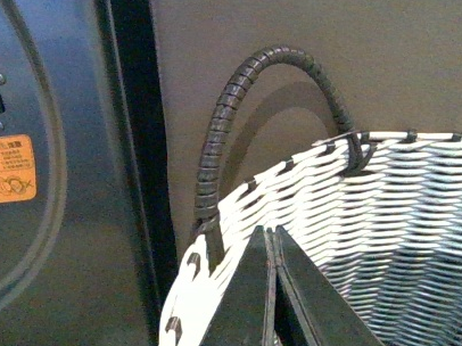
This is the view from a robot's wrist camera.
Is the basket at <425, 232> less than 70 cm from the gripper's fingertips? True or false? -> True.
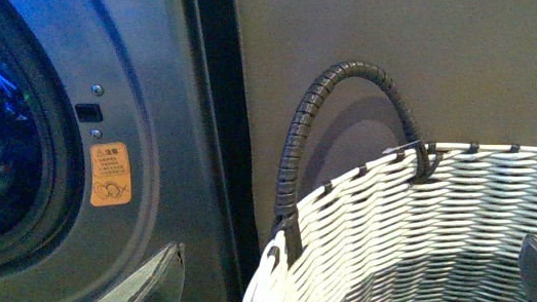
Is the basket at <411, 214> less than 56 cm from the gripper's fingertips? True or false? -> True.
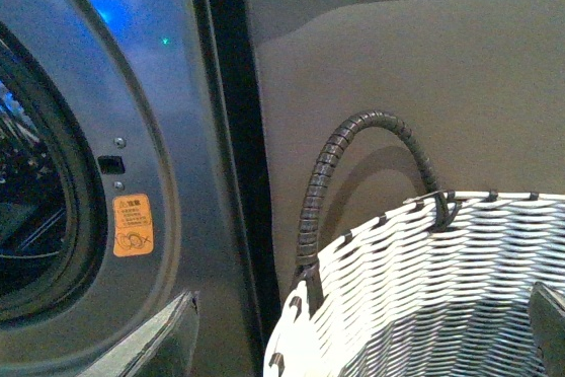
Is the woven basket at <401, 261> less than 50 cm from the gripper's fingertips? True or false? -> True.
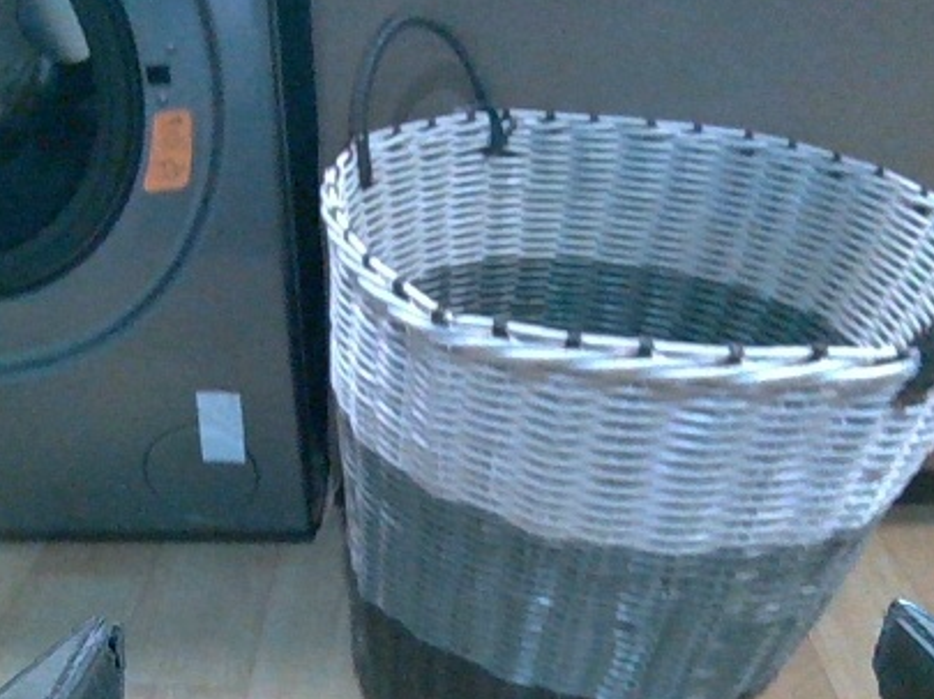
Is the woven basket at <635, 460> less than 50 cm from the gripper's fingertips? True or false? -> True.
